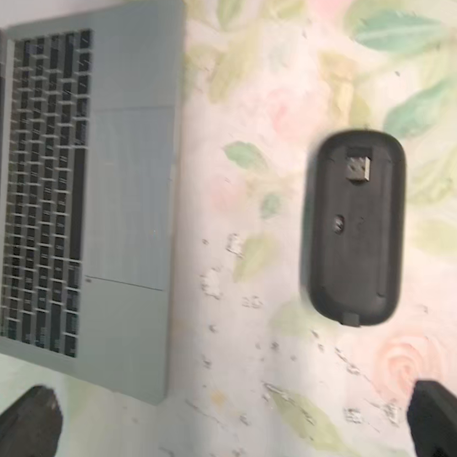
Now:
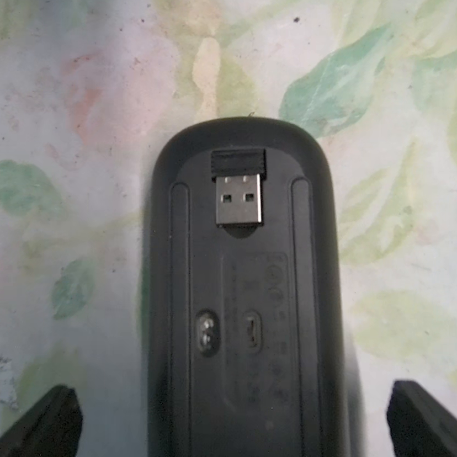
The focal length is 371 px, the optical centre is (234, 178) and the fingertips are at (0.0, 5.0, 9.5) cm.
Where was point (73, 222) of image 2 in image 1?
[271, 173]
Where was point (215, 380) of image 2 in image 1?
[340, 243]
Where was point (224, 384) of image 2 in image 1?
[344, 246]
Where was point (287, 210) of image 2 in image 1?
[381, 176]
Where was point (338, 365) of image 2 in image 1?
[396, 242]
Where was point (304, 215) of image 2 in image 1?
[389, 179]
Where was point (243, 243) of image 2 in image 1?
[358, 188]
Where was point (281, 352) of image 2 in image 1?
[371, 236]
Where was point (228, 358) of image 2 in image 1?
[347, 235]
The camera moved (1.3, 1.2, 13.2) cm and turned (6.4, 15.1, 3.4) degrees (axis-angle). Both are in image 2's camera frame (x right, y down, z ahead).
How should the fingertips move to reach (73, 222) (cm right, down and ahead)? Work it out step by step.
Match in image 1: (271, 173)
Lens distortion: small
Without the rotation = (271, 173) rotated by (-6.4, -15.1, -3.4) degrees = (173, 216)
Disparity in x = 173 - 73 = 100 px
Pixels from centre = 173 - 234 = -61 px
Depth = (focal length · move right - pixels from centre · move ahead) / disparity = (371 · 1.3 - (-61) · 13.2) / 100 = (482.3 - (-805.2)) / 100 = 1287.5 / 100 = 12.9 cm
Right of the camera = (x - centre x) · depth / focal length = (73 - 234) · 12.9 / 371 = -5.6 cm
Down from the camera = (y - centre y) · depth / focal length = (222 - 178) · 12.9 / 371 = 1.5 cm
Offset = (right, down, depth) - fingertips = (-5.6, 1.5, 12.9) - (0.0, 5.0, 9.5) = (-5.6, -3.5, 3.4) cm
Between the fingers? no
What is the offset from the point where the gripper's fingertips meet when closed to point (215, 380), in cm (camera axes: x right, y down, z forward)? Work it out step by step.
Match in image 1: (340, 243)
Lens distortion: small
Without the rotation = (340, 243) rotated by (-6.4, -15.1, -3.4) degrees = (246, 280)
Disparity in y = 280 - 380 = -100 px
Pixels from centre = 280 - 178 = 102 px
Depth = (focal length · move down - pixels from centre · move ahead) / disparity = (371 · 1.2 - 102 · 13.2) / (-100) = (445.2 - 1346.4) / (-100) = -901.2 / (-100) = 9.0 cm
Right of the camera ≈ -0.5 cm
Down from the camera ≈ 4.6 cm
Offset = (right, down, depth) - fingertips = (-0.5, 4.6, 9.0) - (0.0, 5.0, 9.5) = (-0.5, -0.4, -0.5) cm
Between the fingers? yes
